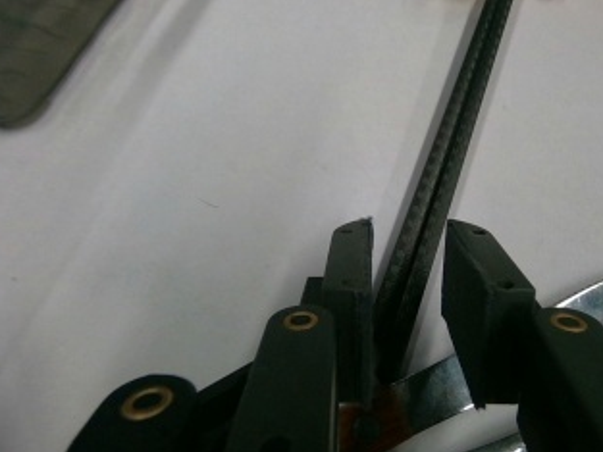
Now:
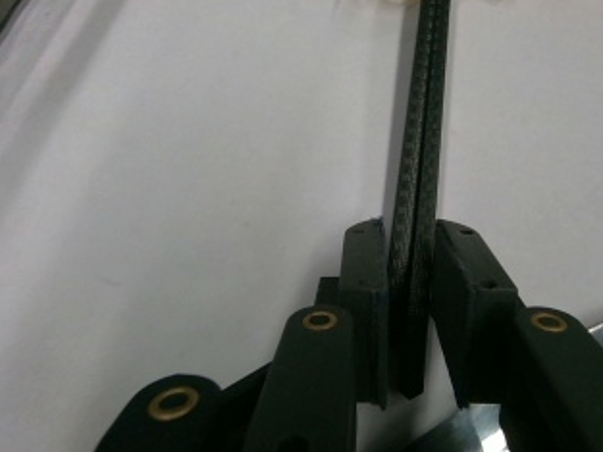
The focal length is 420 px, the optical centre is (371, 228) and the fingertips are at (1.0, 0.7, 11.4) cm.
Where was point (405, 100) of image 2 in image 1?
[452, 85]
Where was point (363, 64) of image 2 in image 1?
[429, 44]
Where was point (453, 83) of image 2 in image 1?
[503, 67]
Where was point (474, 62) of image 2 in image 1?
[526, 49]
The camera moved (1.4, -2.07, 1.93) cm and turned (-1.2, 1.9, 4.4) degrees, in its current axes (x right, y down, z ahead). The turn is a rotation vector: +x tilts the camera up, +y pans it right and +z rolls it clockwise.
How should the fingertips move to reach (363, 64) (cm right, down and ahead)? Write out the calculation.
Match in image 1: (429, 44)
Lens distortion: small
With the camera's turn undone = (429, 44) rotated by (1.2, -1.9, -4.4) degrees = (401, 31)
Shift in x = 401 − 363 = 38 px
Pixels from centre = 401 − 371 = 30 px
Depth = (focal length × move right − pixels from centre × move ahead) / shift = (420 × 1.4 − 30 × 1.93) / 38 = (588 − 57.9) / 38 = 530.1 / 38 = 14.0 cm
Right of the camera = (x − centre x) × depth / focal length = (363 − 371) × 14.0 / 420 = -0.3 cm
Down from the camera = (y − centre y) × depth / focal length = (64 − 228) × 14.0 / 420 = -5.5 cm
From the fingertips = (right, down, depth) − fingertips = (-0.3, -5.5, 14.0) − (1.0, 0.7, 11.4) = (-1.3, -6.2, 2.6) cm
If I closed now, would that point be between the fingertips? no
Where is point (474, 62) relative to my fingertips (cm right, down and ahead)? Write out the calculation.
Match in image 1: (526, 49)
Lens distortion: small
With the camera's turn undone = (526, 49) rotated by (1.2, -1.9, -4.4) degrees = (497, 30)
Shift in y = 30 − 62 = -32 px
Pixels from centre = 30 − 228 = -198 px
Depth = (focal length × move down − pixels from centre × move ahead) / shift = (420 × (-2.07) − (-198) × 1.93) / (-32) = (-869.4 − (-382.14)) / (-32) = -487.26 / (-32) = 15.2 cm
Right of the camera = (x − centre x) × depth / focal length = (474 − 371) × 15.2 / 420 = 3.7 cm
Down from the camera = (y − centre y) × depth / focal length = (62 − 228) × 15.2 / 420 = -6.0 cm
From the fingertips = (right, down, depth) − fingertips = (3.7, -6.0, 15.2) − (1.0, 0.7, 11.4) = (2.7, -6.7, 3.8) cm
If I closed now, would that point be between the fingertips? no
